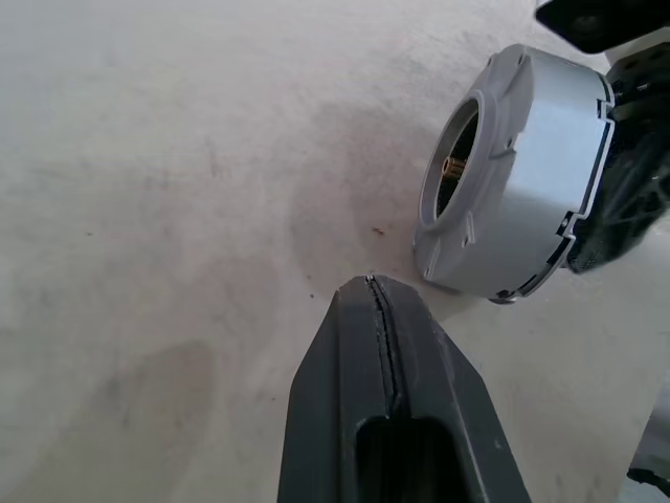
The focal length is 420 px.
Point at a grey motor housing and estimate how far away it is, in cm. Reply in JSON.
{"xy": [513, 177], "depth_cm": 11.5}
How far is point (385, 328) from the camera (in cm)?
7.1
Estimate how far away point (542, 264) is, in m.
0.12
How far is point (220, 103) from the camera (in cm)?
22.3
